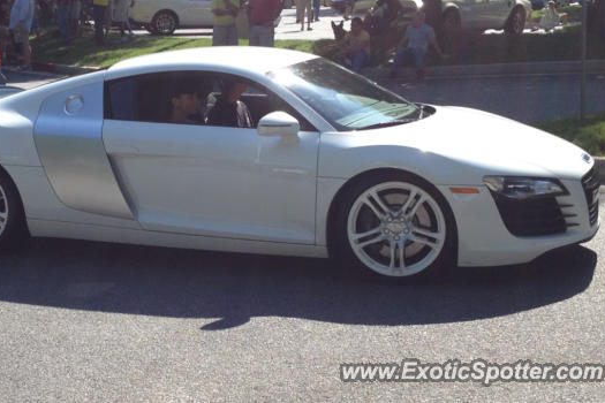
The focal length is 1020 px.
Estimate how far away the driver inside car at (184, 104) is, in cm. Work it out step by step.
Endpoints: (187, 78), (187, 124)
Real size ≈ 29.2 cm
Apparent size = 124 − 78 = 46 px
Distance = focal length × real size / apparent size = 1020 × 29.2 / 46 = 647.5 cm
